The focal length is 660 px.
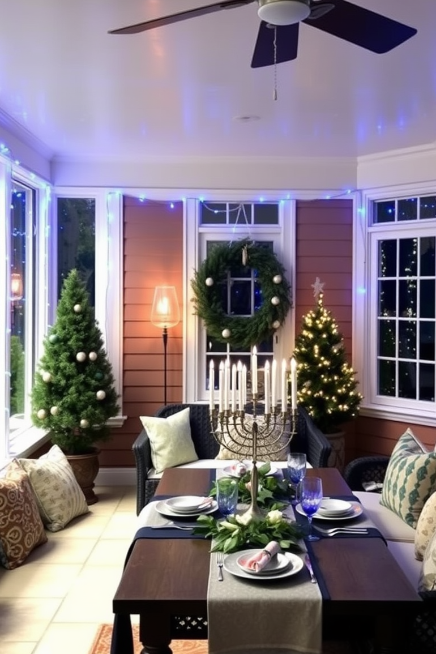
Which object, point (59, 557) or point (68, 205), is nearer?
point (59, 557)

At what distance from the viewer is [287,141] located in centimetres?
512

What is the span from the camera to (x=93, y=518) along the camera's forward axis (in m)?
4.96

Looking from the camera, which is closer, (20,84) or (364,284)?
(20,84)

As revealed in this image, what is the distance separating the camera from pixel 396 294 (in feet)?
18.3

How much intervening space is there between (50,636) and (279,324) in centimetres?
316

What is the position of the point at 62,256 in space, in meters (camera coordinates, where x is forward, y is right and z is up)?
(5.89, -1.37, 0.62)

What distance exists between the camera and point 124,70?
3512 mm

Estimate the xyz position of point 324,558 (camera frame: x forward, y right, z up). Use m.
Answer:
(2.52, 0.41, -0.88)

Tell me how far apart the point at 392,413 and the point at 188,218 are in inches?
94.7

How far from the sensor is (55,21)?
295 centimetres

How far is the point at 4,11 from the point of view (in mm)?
2851

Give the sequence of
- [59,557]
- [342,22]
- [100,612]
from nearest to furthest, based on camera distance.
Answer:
1. [342,22]
2. [100,612]
3. [59,557]

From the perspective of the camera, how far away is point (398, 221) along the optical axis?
553cm

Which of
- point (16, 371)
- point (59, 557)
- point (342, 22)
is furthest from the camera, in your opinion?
point (16, 371)

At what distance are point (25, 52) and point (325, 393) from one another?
3320 millimetres

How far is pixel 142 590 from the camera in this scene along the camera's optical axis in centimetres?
225

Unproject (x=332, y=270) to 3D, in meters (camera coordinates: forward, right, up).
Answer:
(5.81, 1.01, 0.49)

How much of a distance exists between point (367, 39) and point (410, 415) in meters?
3.67

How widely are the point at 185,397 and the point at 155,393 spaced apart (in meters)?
0.26

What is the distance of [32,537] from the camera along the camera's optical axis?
165 inches

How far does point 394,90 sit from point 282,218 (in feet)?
6.91

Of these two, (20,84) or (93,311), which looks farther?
(93,311)
